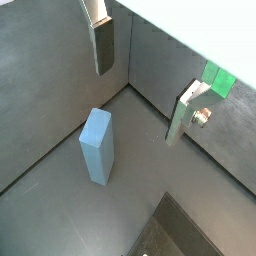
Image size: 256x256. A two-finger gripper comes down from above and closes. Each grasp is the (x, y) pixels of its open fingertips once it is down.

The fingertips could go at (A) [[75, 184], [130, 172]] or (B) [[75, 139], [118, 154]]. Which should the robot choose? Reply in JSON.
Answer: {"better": "B", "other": "misses"}

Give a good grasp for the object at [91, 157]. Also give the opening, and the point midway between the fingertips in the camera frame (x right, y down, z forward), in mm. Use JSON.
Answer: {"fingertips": [[73, 151], [122, 137]], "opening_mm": 79, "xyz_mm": [-42, 18, 249]}

